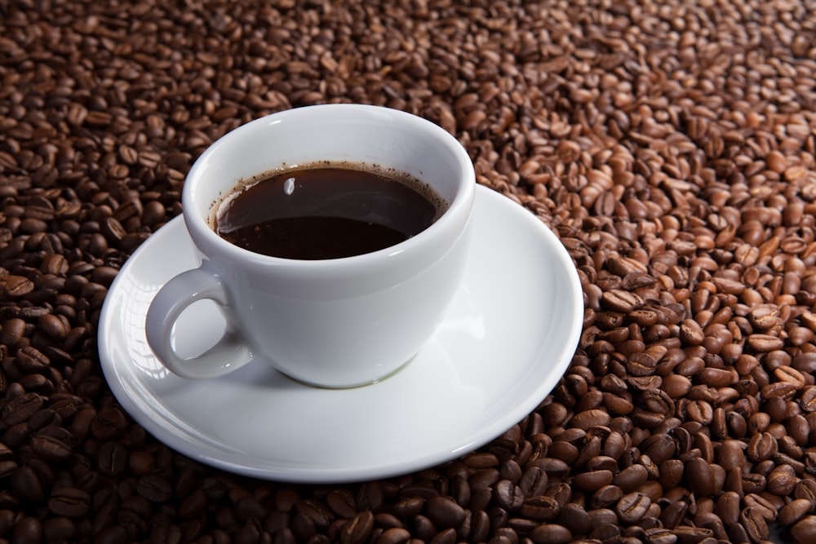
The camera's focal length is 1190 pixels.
Question: If you stretched a string from the cup rim at (352, 260) straight to the black coffee at (326, 212), how long would it be?
Answer: The cup rim at (352, 260) and the black coffee at (326, 212) sit about 5.3 cm from each other.

Question: For the white ceramic cup at (320, 293), is its width over 4 cm?
Answer: yes

Question: Taking depth into account, what's the distance between the white ceramic saucer at (373, 418) and the white ceramic cup at (320, 293)?
Answer: Measured point to point, the white ceramic saucer at (373, 418) and the white ceramic cup at (320, 293) are 4.9 cm apart.

Question: From the image, estimate how long the cup rim at (352, 260) really is.
Answer: The true length of the cup rim at (352, 260), not its pixel size, is 8.3 cm.

Question: Depth of the white ceramic saucer at (373, 418) from the viewer?
Answer: The distance between the lens and the white ceramic saucer at (373, 418) is 35.2 cm.

Question: How long is the black coffee at (326, 212) from one end to the other?
Answer: The longest side of the black coffee at (326, 212) is approximately 7.1 cm.

Question: How much does the white ceramic saucer at (373, 418) measure along its longest side?
Answer: The estimated length of the white ceramic saucer at (373, 418) is 14.1 cm.

